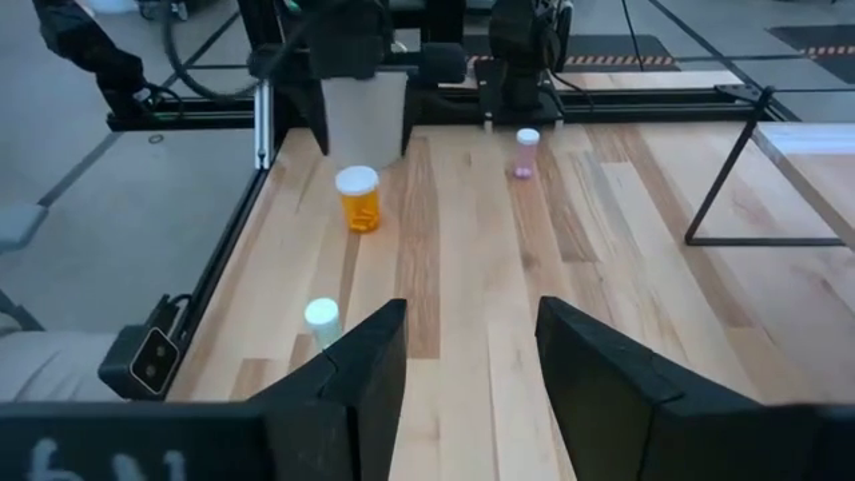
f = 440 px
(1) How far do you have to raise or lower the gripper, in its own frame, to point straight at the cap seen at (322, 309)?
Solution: down by 4.6 inches
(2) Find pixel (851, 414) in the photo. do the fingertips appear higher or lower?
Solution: higher
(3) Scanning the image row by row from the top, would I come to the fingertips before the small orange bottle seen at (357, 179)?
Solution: no
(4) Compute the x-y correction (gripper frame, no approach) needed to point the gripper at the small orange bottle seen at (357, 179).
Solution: left by 3.6 inches / down by 1.7 inches
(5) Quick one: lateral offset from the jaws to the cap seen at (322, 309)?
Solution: left by 3.9 inches
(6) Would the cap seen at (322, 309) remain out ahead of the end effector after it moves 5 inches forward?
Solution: yes
